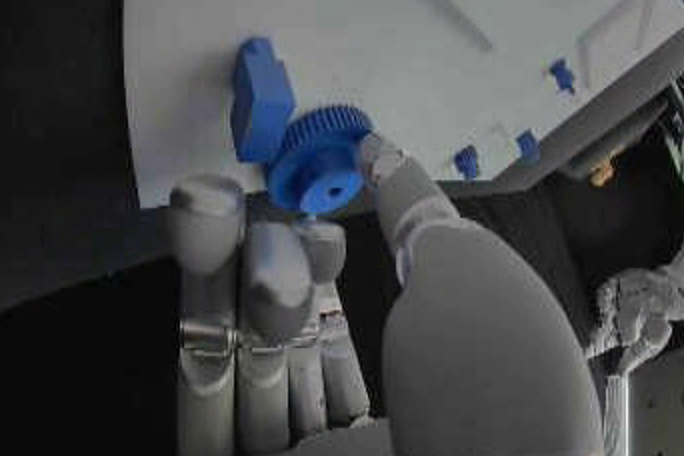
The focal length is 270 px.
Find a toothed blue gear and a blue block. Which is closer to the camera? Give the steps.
Toothed blue gear: pixel (315, 169), depth ≈ 11.9 cm
Blue block: pixel (265, 103), depth ≈ 6.3 cm
Comparison: 6.3 < 11.9
Answer: blue block
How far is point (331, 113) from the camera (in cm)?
11.1
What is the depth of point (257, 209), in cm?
17.0
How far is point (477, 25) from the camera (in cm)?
9.1
